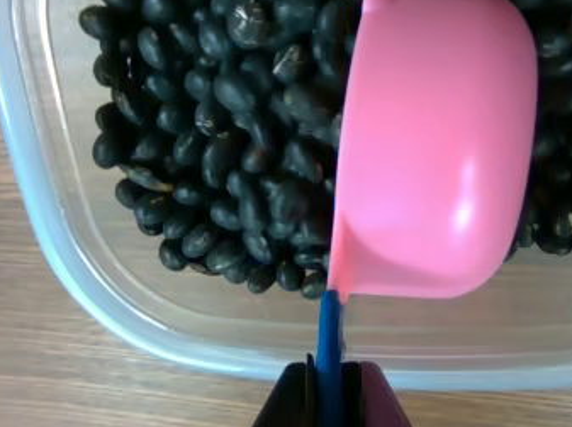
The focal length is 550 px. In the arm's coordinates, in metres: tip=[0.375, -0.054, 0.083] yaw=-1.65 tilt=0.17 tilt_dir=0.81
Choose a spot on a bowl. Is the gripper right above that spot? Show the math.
Bowl: at (571, 322)
Spot straight below the gripper: (373, 204)
Error right in the picture ~ 0.068 m
Error up in the picture ~ -0.038 m
Picture right, in the arm's axes = (cos(yaw), sin(yaw)) = (cos(-1.65), sin(-1.65)) = (-0.079, -0.997)
Picture up, in the arm's axes = (-sin(yaw), cos(yaw)) = (0.997, -0.079)
Move = error right * picture right + error up * picture up = 0.068 * (-0.079, -0.997) + (-0.038) * (0.997, -0.079) = (-0.043, -0.065) m
Goal = tip + move = (0.375, -0.054) + (-0.043, -0.065) = (0.332, -0.119) m
Distance to move = sqrt((-0.043)**2 + (-0.065)**2) = 0.078 m
Lined up (within 0.02 m)? 0.078 >= 0.02, so no
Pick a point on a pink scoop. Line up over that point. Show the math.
Pink scoop: at (438, 110)
Spot straight below the gripper: (373, 204)
Error right in the picture ~ 0.015 m
Error up in the picture ~ 0.045 m
Picture right, in the arm's axes = (cos(yaw), sin(yaw)) = (cos(-1.65), sin(-1.65)) = (-0.079, -0.997)
Picture up, in the arm's axes = (-sin(yaw), cos(yaw)) = (0.997, -0.079)
Move = error right * picture right + error up * picture up = 0.015 * (-0.079, -0.997) + 0.045 * (0.997, -0.079) = (0.044, -0.019) m
Goal = tip + move = (0.375, -0.054) + (0.044, -0.019) = (0.419, -0.073) m
Distance to move = sqrt(0.044**2 + (-0.019)**2) = 0.048 m
Already lined up (within 0.02 m)? 0.048 >= 0.02, so no
